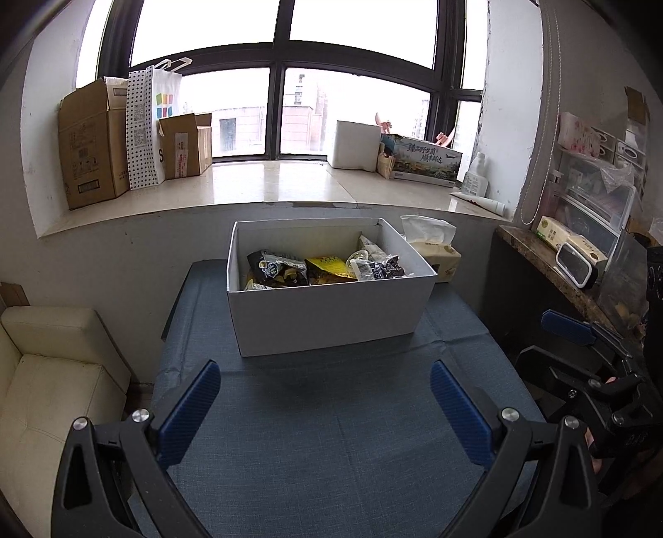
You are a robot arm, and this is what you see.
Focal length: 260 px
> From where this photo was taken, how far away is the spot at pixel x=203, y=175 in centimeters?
70.4 centimetres
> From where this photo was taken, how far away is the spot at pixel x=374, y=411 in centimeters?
28.6 centimetres
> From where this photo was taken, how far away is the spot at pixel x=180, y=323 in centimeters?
36.9 centimetres
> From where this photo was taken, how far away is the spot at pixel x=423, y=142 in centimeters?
78.4 centimetres
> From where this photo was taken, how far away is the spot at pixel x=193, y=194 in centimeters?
54.2 centimetres
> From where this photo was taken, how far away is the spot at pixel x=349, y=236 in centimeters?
50.7 centimetres
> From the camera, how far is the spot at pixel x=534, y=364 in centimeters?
9.6 centimetres
